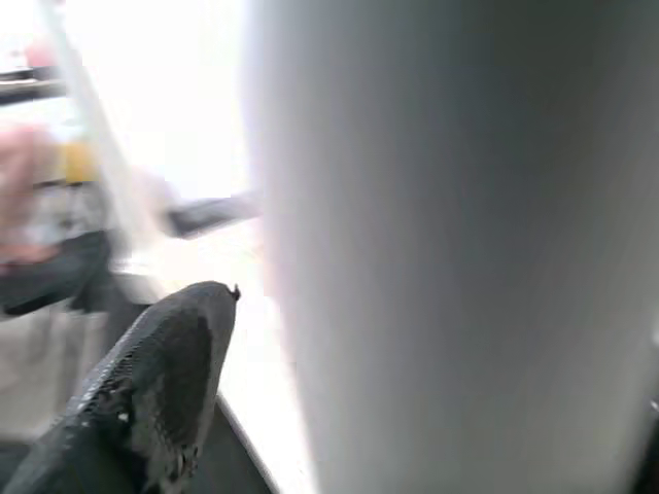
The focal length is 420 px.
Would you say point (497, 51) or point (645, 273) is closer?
point (497, 51)

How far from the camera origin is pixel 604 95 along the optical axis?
45 millimetres

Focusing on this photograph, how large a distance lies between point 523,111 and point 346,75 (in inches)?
0.65

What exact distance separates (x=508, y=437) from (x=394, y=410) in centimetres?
2.1

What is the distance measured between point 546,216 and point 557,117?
1.0 cm

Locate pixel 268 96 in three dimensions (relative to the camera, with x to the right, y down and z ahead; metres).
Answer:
(-0.006, -0.015, 0.044)

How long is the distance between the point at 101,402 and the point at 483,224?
51mm

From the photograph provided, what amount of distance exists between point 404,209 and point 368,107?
11 mm

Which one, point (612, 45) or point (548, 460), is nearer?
point (612, 45)

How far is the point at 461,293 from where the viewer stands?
0.151 ft

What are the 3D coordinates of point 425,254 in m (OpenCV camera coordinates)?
(0.011, 0.001, 0.044)

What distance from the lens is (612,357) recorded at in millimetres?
59

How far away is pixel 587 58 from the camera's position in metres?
0.037

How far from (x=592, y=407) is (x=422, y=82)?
2.16 inches

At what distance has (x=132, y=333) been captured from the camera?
3.37 inches

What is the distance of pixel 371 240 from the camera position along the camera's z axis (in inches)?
1.75

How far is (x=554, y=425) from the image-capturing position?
0.206 feet

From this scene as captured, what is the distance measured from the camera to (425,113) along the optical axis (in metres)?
0.038

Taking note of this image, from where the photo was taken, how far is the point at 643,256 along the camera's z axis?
5.5cm

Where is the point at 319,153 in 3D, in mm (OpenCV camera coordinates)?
(0, -9, 43)

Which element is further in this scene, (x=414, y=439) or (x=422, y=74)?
(x=414, y=439)
